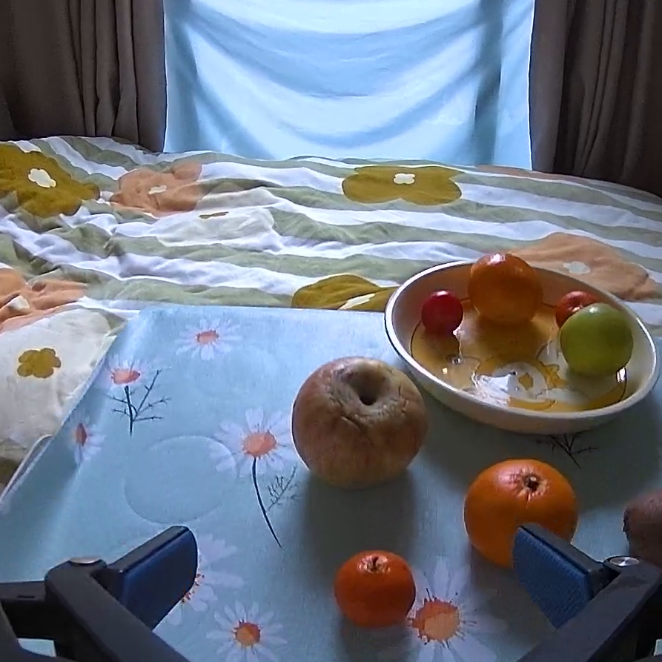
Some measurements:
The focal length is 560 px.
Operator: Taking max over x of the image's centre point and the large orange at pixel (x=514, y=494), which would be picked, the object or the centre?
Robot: the object
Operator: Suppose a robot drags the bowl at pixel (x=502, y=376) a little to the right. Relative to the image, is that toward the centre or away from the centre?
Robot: away from the centre
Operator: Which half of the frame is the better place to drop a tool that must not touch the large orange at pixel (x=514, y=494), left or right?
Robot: left
